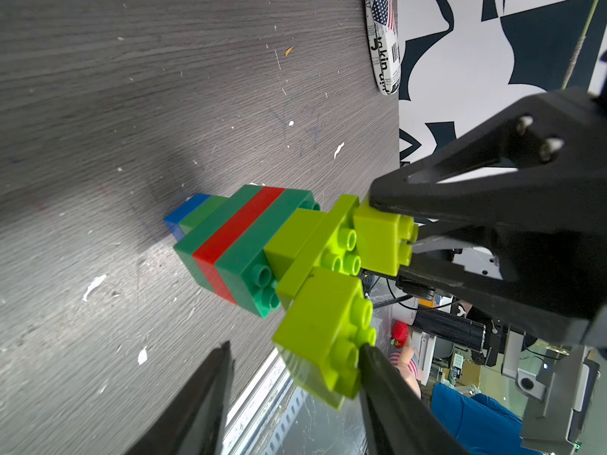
Which has the larger distance to the camera, the surface at column 136, row 135 or the surface at column 517, row 172? Answer in a sentence.
In this photo, of the surface at column 136, row 135 and the surface at column 517, row 172, the more distant one is the surface at column 136, row 135.

Which has the larger distance to the camera, the surface at column 345, row 102 or the surface at column 216, row 357? Answer in a sentence.
In this photo, of the surface at column 345, row 102 and the surface at column 216, row 357, the more distant one is the surface at column 345, row 102.

Which has the larger distance to the camera, the surface at column 93, row 393 or the surface at column 209, row 391? Answer in a sentence.
In this photo, of the surface at column 93, row 393 and the surface at column 209, row 391, the more distant one is the surface at column 93, row 393.

Tell me the distance from the viewpoint to the surface at column 494, row 214. Answer in a sentence.
The image puts the surface at column 494, row 214 at a depth of 9.1 cm.

Give me the direct distance from the surface at column 345, row 102 to the surface at column 216, row 357. Answer in a sentence.
Going straight from the surface at column 345, row 102 to the surface at column 216, row 357 covers 34.9 cm.

